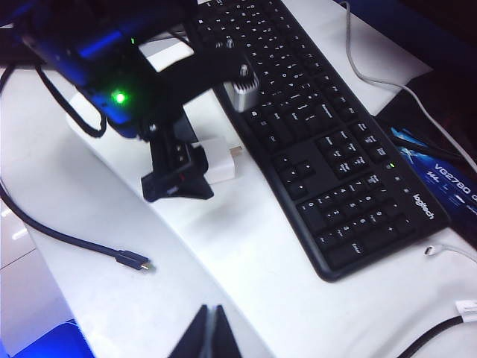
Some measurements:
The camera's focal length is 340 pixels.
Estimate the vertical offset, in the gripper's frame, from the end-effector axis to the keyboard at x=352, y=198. 127 mm down
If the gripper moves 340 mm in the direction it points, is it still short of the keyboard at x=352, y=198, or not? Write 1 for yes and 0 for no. 0
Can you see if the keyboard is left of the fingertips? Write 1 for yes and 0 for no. 0
